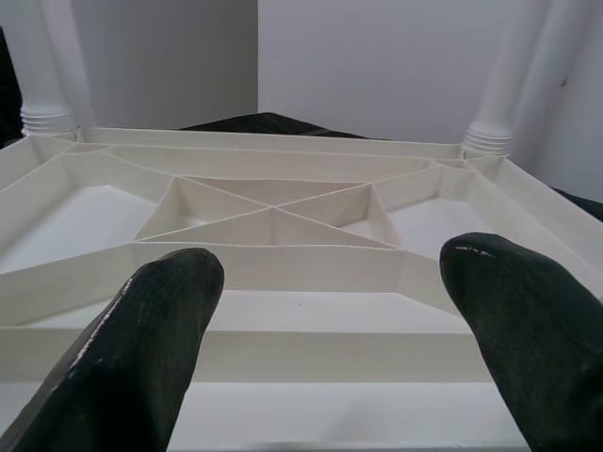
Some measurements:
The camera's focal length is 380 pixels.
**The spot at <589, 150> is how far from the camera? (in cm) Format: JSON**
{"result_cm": 39.5}

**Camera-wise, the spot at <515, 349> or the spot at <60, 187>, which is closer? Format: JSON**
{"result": "spot at <515, 349>"}

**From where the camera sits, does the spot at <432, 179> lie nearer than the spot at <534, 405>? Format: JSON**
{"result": false}

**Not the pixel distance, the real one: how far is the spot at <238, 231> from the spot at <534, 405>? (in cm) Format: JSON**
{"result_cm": 19.3}

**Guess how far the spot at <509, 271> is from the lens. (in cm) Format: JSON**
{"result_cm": 7.5}

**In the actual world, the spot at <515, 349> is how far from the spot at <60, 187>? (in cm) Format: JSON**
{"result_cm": 35.6}

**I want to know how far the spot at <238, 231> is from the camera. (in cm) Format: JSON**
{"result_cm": 24.1}

